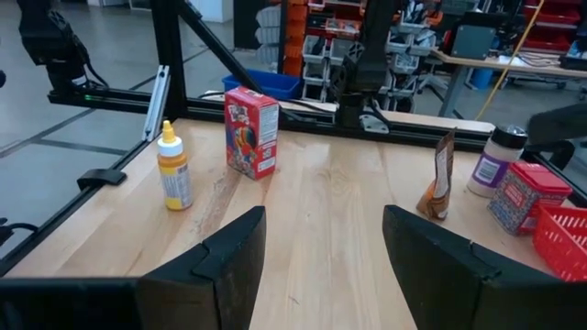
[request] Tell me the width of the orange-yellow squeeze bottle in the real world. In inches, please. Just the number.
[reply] 1.3
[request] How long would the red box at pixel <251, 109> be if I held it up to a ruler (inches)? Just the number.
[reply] 5.1
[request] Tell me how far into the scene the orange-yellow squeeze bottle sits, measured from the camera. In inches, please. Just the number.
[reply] 13.8
